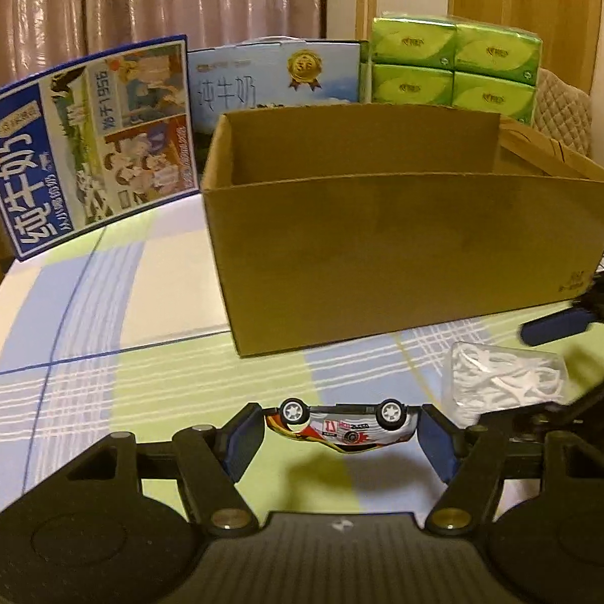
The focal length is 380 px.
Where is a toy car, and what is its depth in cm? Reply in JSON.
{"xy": [344, 428], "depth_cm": 13.9}
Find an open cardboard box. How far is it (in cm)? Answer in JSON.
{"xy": [402, 262], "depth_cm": 23.7}
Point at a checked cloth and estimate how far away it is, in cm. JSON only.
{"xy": [99, 363], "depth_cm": 25.1}
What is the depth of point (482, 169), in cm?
43.2
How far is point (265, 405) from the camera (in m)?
0.233
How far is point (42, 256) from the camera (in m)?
0.362
